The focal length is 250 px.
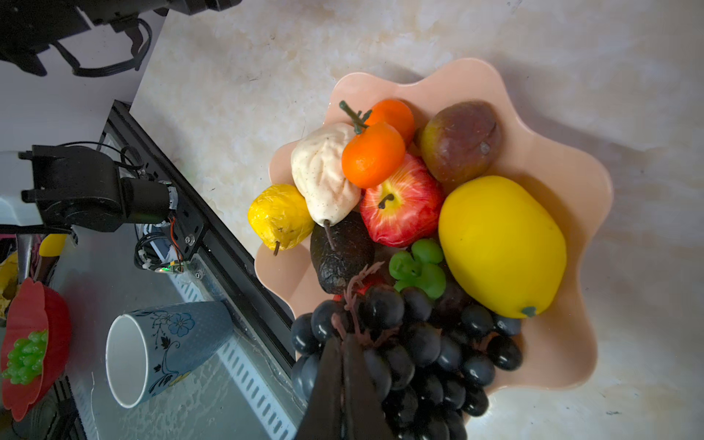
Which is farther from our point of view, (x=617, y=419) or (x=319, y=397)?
(x=617, y=419)

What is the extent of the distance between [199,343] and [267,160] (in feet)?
0.707

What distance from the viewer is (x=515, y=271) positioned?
0.398 feet

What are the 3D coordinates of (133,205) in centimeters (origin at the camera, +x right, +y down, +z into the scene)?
(-28.1, -0.3, 33.4)

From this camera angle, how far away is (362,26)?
28.0 cm

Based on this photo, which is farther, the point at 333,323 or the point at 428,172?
the point at 428,172

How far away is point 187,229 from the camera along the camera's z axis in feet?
1.216

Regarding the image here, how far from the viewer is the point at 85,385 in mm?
483

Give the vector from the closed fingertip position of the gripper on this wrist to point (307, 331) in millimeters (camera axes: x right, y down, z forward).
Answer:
(-15, 4, 21)

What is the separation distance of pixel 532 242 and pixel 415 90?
13.4 centimetres

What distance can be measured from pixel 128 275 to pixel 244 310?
29.1 cm

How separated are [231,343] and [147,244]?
24.6 cm

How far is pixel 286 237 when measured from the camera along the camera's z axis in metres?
0.193

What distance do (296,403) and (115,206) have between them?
1.023 feet

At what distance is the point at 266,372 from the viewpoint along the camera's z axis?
296mm

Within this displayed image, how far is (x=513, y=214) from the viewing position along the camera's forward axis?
12.5 centimetres

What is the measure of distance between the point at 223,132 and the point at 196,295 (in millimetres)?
229

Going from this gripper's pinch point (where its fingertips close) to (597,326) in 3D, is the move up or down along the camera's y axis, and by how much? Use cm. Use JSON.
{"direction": "down", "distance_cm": 3.0}

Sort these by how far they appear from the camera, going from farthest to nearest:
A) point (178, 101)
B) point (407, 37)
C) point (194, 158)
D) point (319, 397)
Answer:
point (178, 101) → point (194, 158) → point (407, 37) → point (319, 397)

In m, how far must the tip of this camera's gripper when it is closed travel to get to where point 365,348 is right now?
0.017

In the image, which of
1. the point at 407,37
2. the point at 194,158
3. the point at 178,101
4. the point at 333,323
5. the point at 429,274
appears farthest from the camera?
the point at 178,101

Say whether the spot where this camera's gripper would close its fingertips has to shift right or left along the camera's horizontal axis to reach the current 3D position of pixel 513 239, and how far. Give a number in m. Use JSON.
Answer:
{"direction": "right", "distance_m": 0.085}

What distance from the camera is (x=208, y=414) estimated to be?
1.089ft

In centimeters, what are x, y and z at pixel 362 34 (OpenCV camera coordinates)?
(2.4, -18.4, 27.9)

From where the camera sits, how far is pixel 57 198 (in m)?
0.266

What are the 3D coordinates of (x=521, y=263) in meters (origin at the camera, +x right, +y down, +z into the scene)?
(0.088, 0.025, 0.120)

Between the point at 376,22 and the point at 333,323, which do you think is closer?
the point at 333,323
